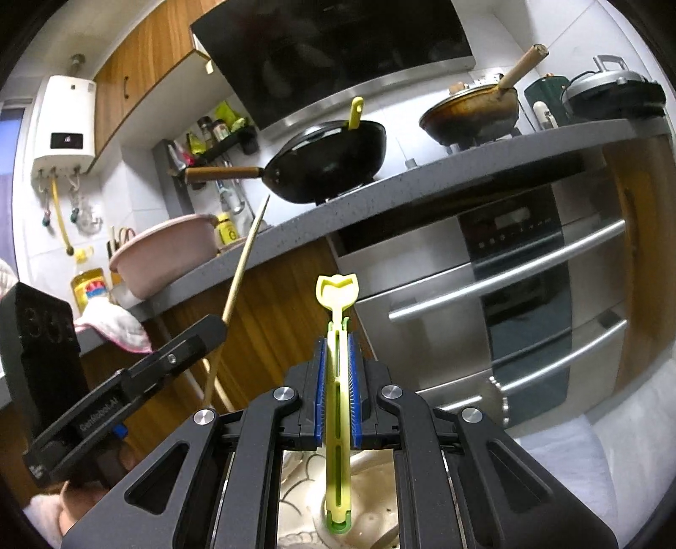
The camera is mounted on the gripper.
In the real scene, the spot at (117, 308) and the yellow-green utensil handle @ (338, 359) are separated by 54.0 centimeters, point to point.
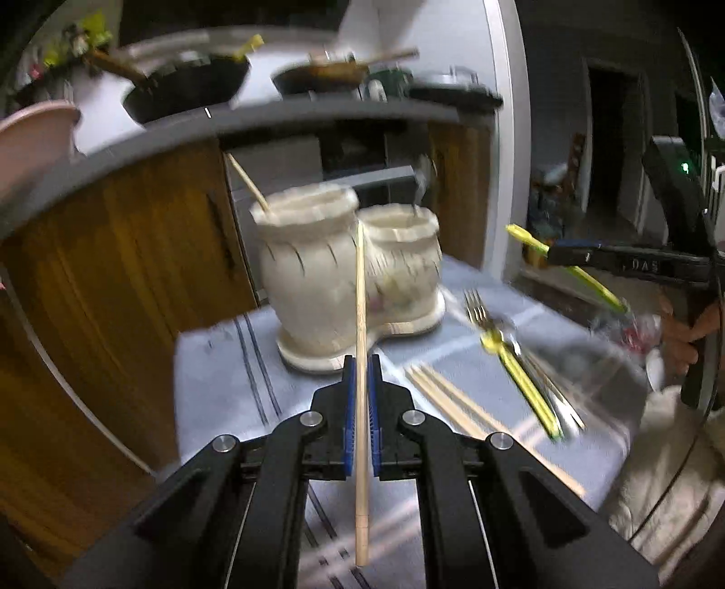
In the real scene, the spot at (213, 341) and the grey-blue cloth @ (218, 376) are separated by 6.8 centimeters, point to point.
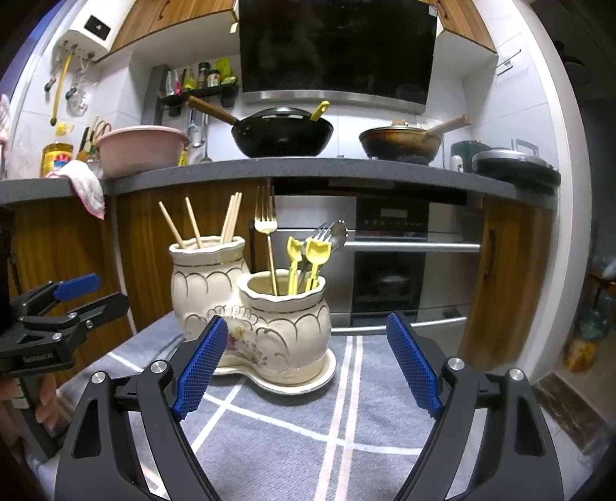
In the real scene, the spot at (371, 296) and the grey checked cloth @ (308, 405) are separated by 40.8 centimeters, point to point.
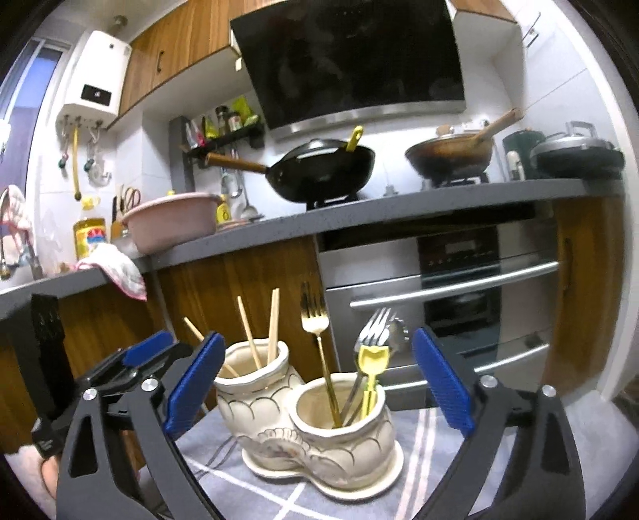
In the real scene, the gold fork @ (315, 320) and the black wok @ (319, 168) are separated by 49.5 centimeters, point to point.
